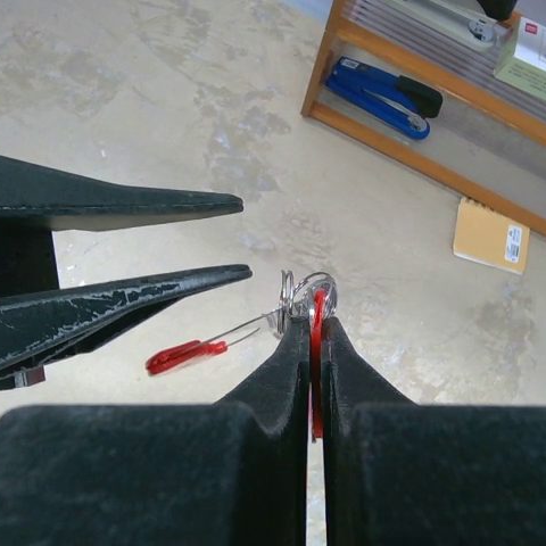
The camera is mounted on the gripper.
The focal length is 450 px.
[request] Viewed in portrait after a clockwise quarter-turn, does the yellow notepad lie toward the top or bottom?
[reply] bottom
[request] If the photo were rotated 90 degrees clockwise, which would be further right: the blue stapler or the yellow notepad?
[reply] the blue stapler
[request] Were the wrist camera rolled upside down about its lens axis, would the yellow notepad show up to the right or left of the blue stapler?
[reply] left
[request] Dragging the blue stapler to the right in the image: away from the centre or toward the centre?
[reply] away from the centre
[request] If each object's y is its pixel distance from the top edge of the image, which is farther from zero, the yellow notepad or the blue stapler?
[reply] the yellow notepad
